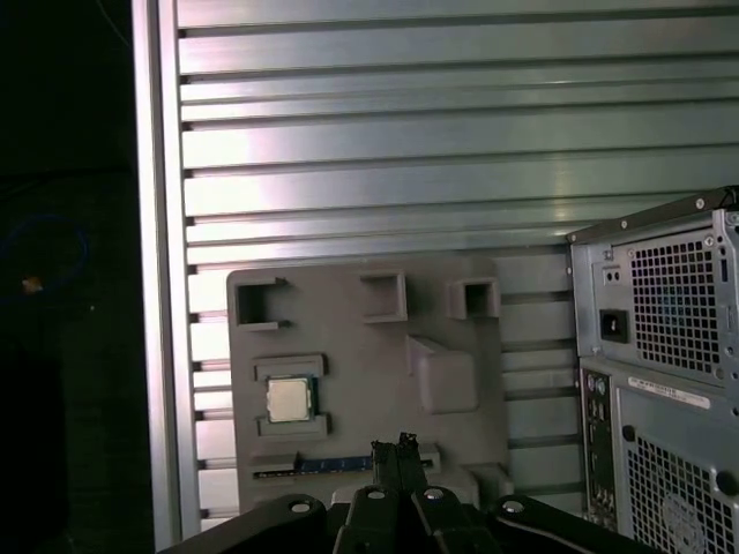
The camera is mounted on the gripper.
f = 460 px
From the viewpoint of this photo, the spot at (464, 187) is 15.0 inches away.
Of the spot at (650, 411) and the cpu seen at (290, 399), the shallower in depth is the spot at (650, 411).
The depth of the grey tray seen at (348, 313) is 14.5 inches.
